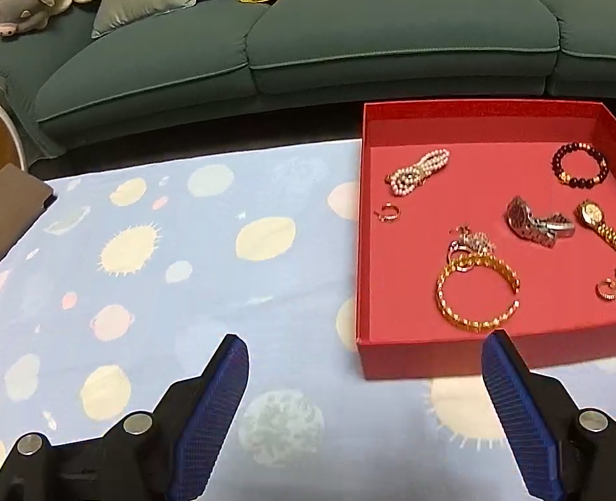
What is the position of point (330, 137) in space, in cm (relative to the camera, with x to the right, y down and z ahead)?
(5.8, -31.6, 111.4)

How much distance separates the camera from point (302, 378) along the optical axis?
241 mm

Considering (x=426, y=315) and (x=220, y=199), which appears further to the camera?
(x=220, y=199)

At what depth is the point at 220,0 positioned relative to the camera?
3.465ft

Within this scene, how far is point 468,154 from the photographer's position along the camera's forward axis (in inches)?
13.79

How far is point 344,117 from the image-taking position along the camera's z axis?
1.17 metres

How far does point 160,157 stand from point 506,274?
3.941ft

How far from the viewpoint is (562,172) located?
1.004ft

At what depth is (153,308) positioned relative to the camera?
30.2cm

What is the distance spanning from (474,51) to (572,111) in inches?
20.29

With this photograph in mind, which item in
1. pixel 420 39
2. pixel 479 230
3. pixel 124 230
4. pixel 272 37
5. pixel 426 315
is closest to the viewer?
pixel 426 315

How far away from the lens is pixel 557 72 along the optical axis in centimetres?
74.6

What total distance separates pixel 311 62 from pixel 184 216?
0.58 metres

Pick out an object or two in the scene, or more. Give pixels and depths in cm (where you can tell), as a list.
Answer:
- dark bead bracelet (580, 166)
- small ring (389, 212)
- silver watch (537, 224): 26.9 cm
- gold bangle (476, 293)
- gold watch (606, 228): 25.8 cm
- pearl bracelet (418, 171)

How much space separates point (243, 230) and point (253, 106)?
69.1 centimetres

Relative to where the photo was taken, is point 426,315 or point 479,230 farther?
point 479,230

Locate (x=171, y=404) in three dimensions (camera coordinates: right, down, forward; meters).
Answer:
(-0.032, 0.035, 0.085)

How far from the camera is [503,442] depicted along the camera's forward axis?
0.608ft
